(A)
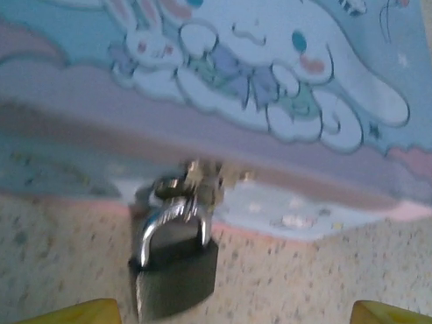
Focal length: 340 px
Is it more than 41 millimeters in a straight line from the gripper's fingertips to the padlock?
nope
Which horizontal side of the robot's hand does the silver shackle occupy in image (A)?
left
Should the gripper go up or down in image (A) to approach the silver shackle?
up
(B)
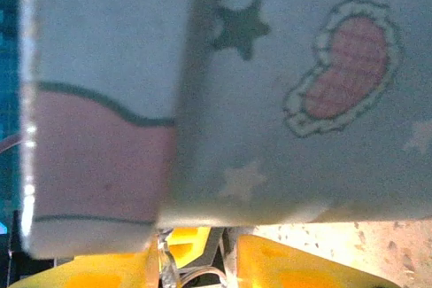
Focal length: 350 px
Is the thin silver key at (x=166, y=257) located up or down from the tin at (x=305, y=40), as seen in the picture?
down
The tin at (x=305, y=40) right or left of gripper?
right
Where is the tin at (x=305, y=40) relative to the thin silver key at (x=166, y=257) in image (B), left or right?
right
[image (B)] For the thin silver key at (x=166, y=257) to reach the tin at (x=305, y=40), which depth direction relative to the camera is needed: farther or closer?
closer
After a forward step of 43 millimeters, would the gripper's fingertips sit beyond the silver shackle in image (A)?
yep
